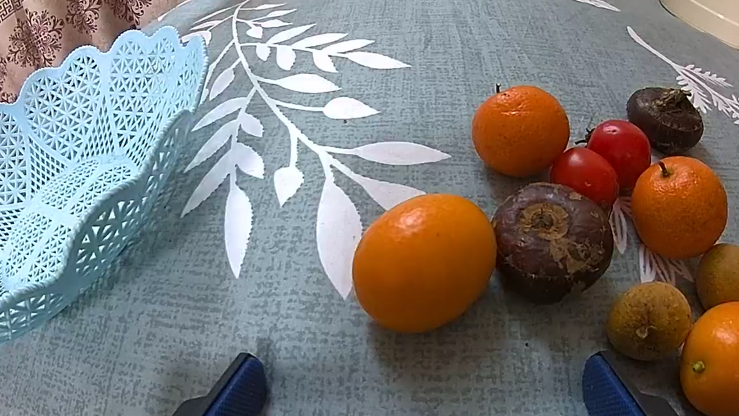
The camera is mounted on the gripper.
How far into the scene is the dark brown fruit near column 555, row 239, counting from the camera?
11.5 centimeters
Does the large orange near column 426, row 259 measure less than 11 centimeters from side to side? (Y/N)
Y
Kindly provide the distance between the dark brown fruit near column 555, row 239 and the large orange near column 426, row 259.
4.2 centimeters
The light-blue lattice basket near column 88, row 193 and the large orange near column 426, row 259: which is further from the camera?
The light-blue lattice basket
